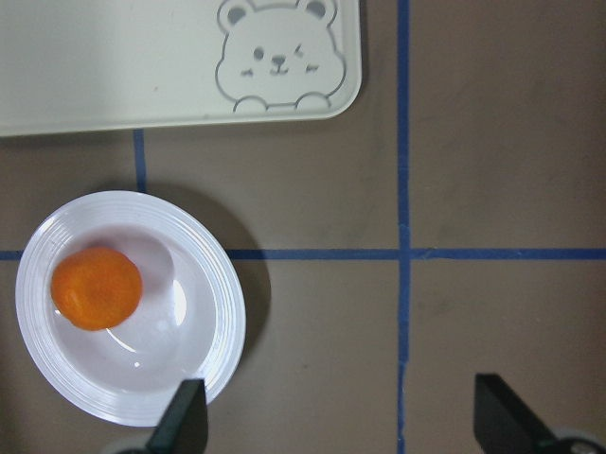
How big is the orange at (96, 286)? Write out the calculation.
True span ≈ 7.0 cm
Opposite edges: (80, 250), (114, 326)
Span in the image = √((114 - 80)² + (326 - 250)²) = 83 px
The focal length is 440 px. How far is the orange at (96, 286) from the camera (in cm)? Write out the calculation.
Distance from the camera = focal length × true span / span in the image = 440 × 7.0 / 83 = 37.1 cm
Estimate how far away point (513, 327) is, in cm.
39.7
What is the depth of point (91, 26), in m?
0.40
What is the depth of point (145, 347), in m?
0.43
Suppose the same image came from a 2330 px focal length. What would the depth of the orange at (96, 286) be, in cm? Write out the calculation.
Distance from the camera = focal length × true span / span in the image = 2330 × 7.0 / 83 = 196.5 cm
